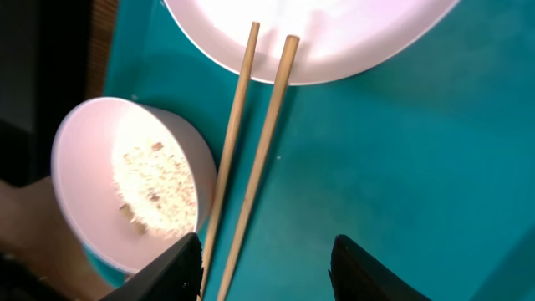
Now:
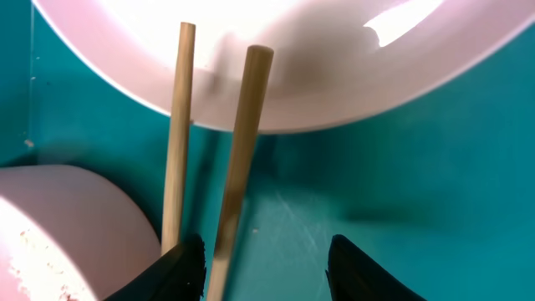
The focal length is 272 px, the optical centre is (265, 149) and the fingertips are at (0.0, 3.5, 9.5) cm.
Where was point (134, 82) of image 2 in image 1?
[219, 55]
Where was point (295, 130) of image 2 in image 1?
[308, 83]
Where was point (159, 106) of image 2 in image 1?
[232, 68]
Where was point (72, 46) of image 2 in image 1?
[187, 31]
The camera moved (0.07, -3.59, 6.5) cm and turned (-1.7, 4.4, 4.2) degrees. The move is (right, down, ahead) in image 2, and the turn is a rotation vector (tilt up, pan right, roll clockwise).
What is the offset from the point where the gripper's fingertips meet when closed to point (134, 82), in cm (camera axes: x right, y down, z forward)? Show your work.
Match in image 1: (219, 55)
Lens distortion: small
With the camera's turn undone = (219, 55) rotated by (1.7, -4.4, -4.2) degrees = (189, 49)
Parallax in x = 189 - 134 = 55 px
Pixels from centre = 189 - 265 = -76 px
Depth = (focal length × move right - pixels from centre × move ahead) / parallax = (272 × 0.07 - (-76) × 6.5) / 55 = (19.04 - (-494)) / 55 = 513.04 / 55 = 9.3 cm
Right of the camera = (x - centre x) × depth / focal length = (134 - 265) × 9.3 / 272 = -4.5 cm
Down from the camera = (y - centre y) × depth / focal length = (82 - 149) × 9.3 / 272 = -2.3 cm
Offset = (right, down, depth) - fingertips = (-4.5, -2.3, 9.3) - (0.0, 3.5, 9.5) = (-4.5, -5.8, -0.2) cm
Between the fingers? no
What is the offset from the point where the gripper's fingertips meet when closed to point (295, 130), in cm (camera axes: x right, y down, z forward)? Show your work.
Match in image 1: (308, 83)
Lens distortion: small
With the camera's turn undone = (308, 83) rotated by (1.7, -4.4, -4.2) degrees = (282, 73)
Parallax in y = 73 - 130 = -57 px
Pixels from centre = 73 - 149 = -76 px
Depth = (focal length × move down - pixels from centre × move ahead) / parallax = (272 × (-3.59) - (-76) × 6.5) / (-57) = (-976.48 - (-494)) / (-57) = -482.48 / (-57) = 8.5 cm
Right of the camera = (x - centre x) × depth / focal length = (295 - 265) × 8.5 / 272 = 0.9 cm
Down from the camera = (y - centre y) × depth / focal length = (130 - 149) × 8.5 / 272 = -0.6 cm
Offset = (right, down, depth) - fingertips = (0.9, -0.6, 8.5) - (0.0, 3.5, 9.5) = (0.9, -4.1, -1.0) cm
Between the fingers? no
